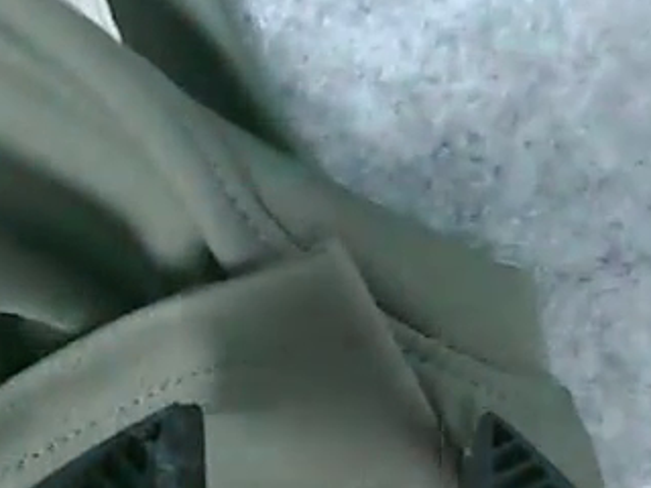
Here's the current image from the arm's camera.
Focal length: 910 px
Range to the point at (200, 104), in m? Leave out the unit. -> 0.134
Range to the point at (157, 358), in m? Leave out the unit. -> 0.136
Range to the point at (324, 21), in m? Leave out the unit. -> 0.141
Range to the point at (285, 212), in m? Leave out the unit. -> 0.136
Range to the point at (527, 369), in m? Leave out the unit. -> 0.154
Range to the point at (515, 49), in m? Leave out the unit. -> 0.144
